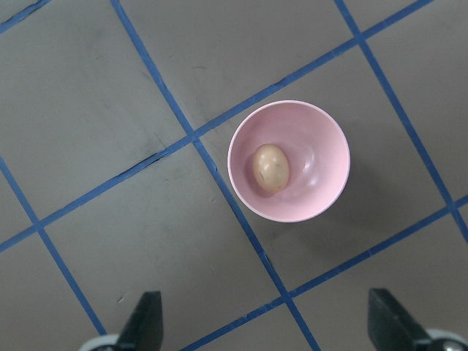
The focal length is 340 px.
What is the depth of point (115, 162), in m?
0.437
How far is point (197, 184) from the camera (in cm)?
43.6
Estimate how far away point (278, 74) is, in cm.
42.3
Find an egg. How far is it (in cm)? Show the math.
Location: (270, 166)
Opposite edges: (270, 144), (270, 192)
Size in pixels = 192 - 144 = 48 px
Physical size ≈ 5.7 cm
Depth = focal length × physical size / size in pixels = 340 × 5.7 / 48 = 40.4 cm
